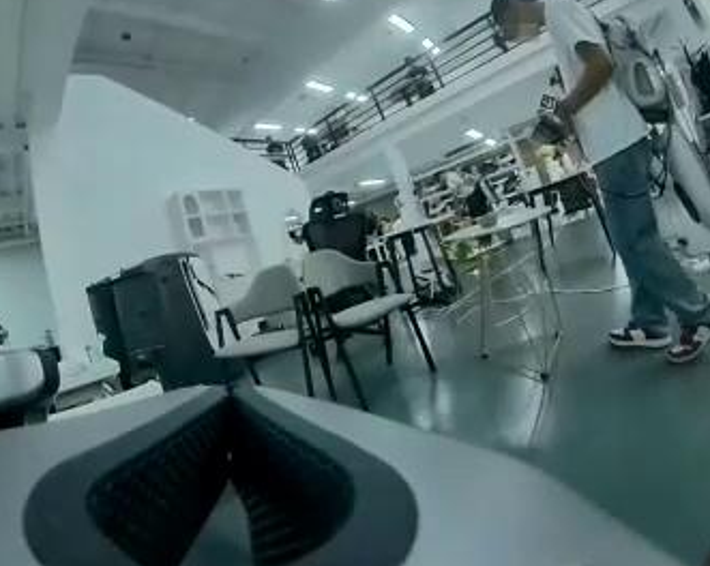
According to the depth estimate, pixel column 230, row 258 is 368 cm from the camera.
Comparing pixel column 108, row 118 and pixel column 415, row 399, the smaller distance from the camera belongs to pixel column 415, row 399.
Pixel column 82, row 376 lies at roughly 128 cm from the camera.
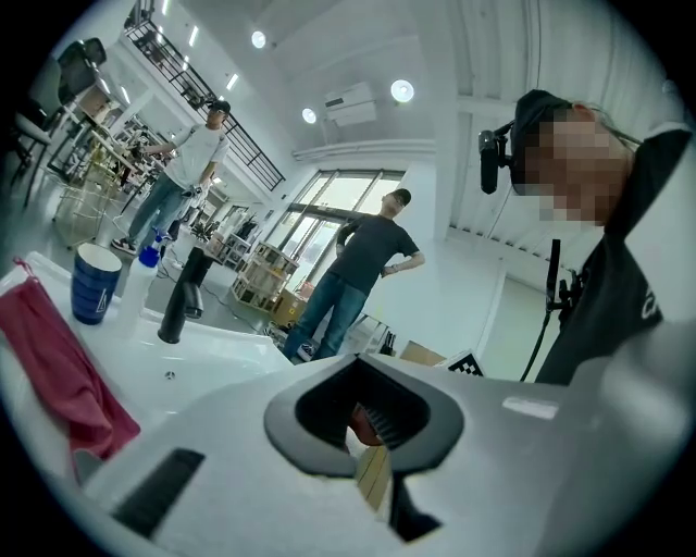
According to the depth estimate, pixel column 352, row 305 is 110 cm from the camera.
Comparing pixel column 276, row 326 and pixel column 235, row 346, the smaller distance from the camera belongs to pixel column 235, row 346.
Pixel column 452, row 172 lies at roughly 141 cm from the camera.
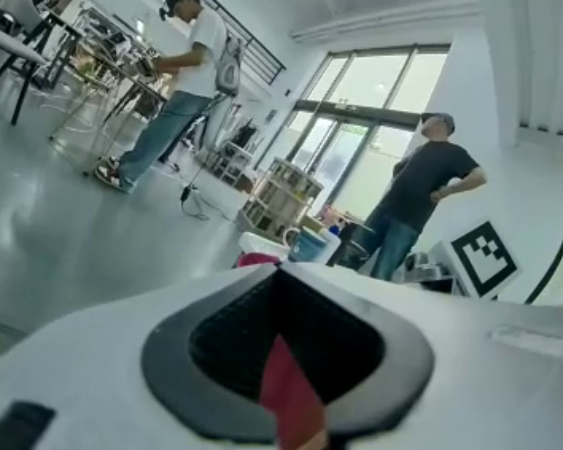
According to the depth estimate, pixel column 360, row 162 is 392 cm from the camera.
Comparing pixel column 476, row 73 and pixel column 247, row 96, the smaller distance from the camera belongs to pixel column 476, row 73.
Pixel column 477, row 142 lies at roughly 241 cm from the camera.
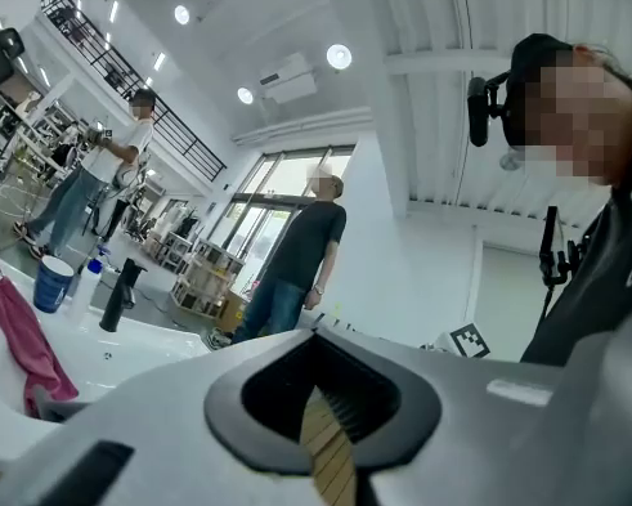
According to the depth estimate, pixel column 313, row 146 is 480 cm from the camera.
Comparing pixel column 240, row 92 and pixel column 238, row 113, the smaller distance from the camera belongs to pixel column 240, row 92.
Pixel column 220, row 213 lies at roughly 502 cm from the camera.
